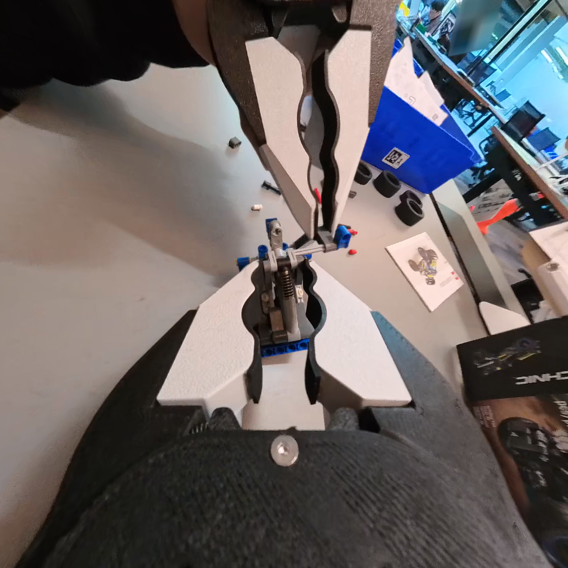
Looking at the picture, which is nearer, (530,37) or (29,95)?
(29,95)

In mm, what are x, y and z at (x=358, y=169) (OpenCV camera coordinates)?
(126, -193, 402)

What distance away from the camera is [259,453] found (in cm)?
4.9

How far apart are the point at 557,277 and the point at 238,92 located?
391mm

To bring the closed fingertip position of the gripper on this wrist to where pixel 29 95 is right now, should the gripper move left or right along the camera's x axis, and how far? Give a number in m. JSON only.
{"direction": "left", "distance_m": 0.202}

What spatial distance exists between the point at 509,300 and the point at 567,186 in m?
1.953

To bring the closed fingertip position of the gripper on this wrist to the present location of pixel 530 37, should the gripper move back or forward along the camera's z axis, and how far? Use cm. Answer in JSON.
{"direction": "forward", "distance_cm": 404.6}

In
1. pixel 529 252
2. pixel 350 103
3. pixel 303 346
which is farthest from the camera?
pixel 529 252

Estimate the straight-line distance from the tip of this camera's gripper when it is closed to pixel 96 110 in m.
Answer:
0.228

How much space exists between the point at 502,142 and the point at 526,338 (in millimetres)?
2114

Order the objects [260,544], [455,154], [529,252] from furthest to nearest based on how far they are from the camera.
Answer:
[455,154]
[529,252]
[260,544]

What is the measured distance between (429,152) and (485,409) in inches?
16.20

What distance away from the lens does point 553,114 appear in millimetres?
4043

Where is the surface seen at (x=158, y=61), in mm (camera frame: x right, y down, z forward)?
(-94, -167, 179)

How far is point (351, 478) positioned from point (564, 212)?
1940 mm

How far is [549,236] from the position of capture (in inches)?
12.41

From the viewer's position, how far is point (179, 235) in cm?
19.5

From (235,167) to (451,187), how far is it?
2.054 ft

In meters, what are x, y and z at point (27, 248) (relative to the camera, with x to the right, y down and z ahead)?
(-0.154, -0.021, 0.143)

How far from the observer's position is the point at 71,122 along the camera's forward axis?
196mm

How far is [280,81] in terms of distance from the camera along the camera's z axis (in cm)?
11.6

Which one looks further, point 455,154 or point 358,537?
point 455,154

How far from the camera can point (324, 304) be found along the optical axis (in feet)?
0.318

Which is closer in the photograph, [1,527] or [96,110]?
[1,527]

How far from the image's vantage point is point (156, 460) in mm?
48

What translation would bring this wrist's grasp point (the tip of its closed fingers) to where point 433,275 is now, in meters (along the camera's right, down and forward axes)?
(0.226, 0.002, 0.207)

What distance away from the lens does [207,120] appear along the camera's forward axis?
28.2 cm
